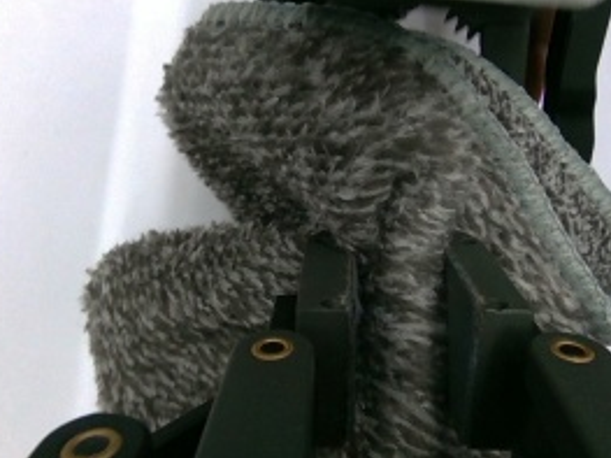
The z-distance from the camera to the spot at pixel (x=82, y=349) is 188 mm.
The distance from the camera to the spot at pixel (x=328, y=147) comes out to 93 mm.
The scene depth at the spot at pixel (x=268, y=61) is 96 mm.
